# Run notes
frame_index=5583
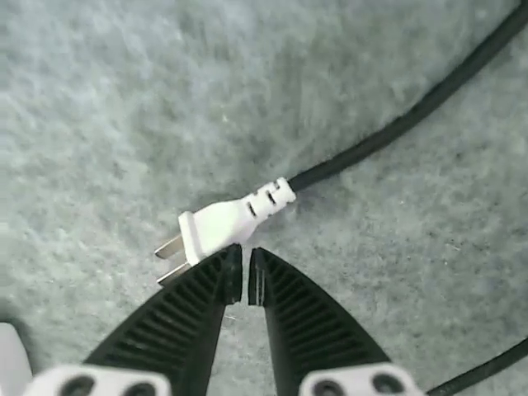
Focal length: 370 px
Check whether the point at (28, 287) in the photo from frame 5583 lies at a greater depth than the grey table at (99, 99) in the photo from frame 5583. Yes
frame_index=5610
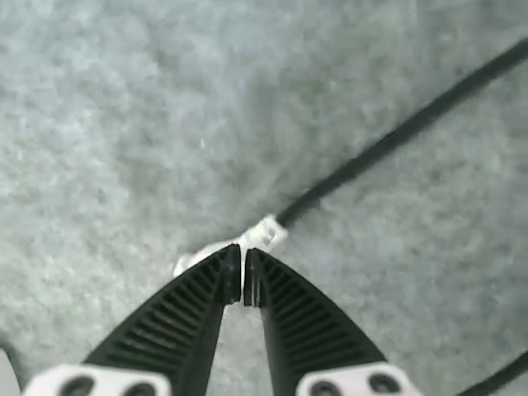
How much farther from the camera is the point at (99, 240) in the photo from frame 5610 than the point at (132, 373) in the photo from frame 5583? 6.2cm
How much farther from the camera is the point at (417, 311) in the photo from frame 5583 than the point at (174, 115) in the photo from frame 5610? 2.9cm
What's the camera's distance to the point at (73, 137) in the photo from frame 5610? 12.5cm
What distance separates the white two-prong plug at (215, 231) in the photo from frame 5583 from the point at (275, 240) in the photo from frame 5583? 2.5cm
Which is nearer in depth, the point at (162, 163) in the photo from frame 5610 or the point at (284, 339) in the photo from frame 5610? The point at (284, 339) in the photo from frame 5610
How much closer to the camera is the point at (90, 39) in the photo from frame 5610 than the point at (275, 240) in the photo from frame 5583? 2.5cm
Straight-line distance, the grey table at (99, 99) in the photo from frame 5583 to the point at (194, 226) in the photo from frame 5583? 5.1cm
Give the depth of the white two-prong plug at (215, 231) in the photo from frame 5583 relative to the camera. 12.4cm
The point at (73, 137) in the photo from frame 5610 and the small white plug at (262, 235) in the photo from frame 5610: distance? 7.2cm
